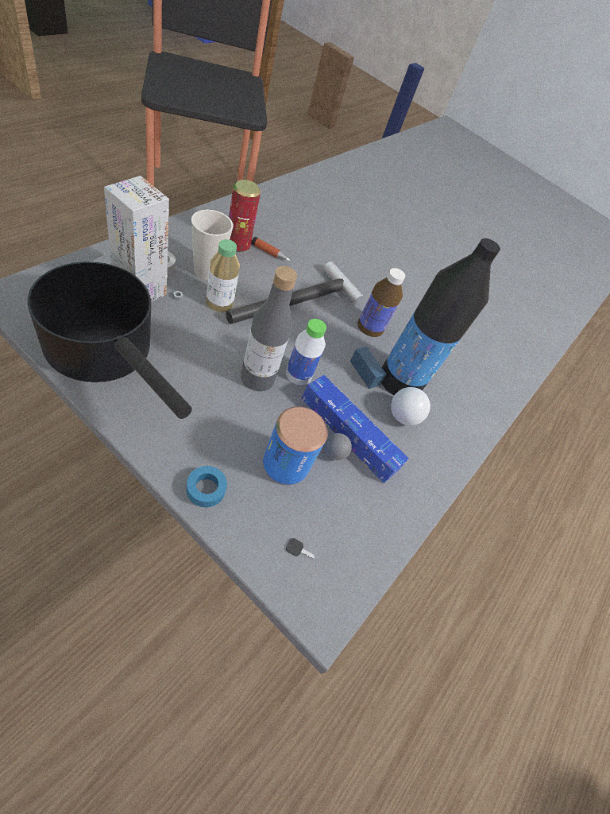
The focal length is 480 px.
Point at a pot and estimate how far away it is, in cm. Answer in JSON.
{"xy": [98, 316], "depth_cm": 82.3}
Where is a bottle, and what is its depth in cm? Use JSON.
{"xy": [306, 353], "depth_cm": 78.6}
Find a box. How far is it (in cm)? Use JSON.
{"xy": [139, 231], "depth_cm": 73.9}
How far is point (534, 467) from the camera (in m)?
1.755
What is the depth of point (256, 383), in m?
0.805
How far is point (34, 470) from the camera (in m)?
1.304
